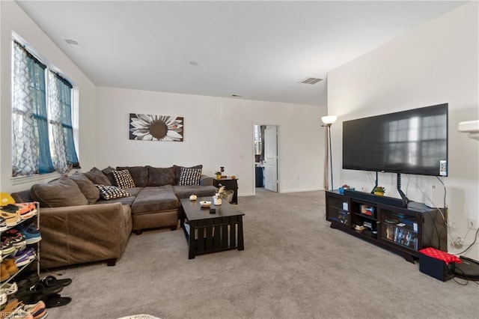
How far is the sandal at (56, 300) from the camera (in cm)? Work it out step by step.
Edge pixels: (44, 302), (71, 298)
True size ≈ 20.6 cm
Apparent size = √((71 − 44)² + (302 − 298)²) = 27 px
Focal length ≈ 210 px
Distance = focal length × true size ÷ apparent size = 210 × 20.6 ÷ 27 = 160.2 cm
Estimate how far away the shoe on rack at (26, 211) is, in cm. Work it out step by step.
Edge pixels: (18, 210), (36, 210)
True size ≈ 14.9 cm
Apparent size = 36 − 18 = 18 px
Distance = focal length × true size ÷ apparent size = 210 × 14.9 ÷ 18 = 173.8 cm
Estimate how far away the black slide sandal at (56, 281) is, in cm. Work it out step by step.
Edge pixels: (40, 281), (72, 280)
True size ≈ 27.6 cm
Apparent size = √((72 − 40)² + (281 − 280)²) = 32 px
Distance = focal length × true size ÷ apparent size = 210 × 27.6 ÷ 32 = 181.1 cm
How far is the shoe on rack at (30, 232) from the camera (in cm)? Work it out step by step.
Edge pixels: (28, 224), (36, 243)
True size ≈ 16.5 cm
Apparent size = √((36 − 28)² + (243 − 224)²) = 21 px
Distance = focal length × true size ÷ apparent size = 210 × 16.5 ÷ 21 = 165.0 cm
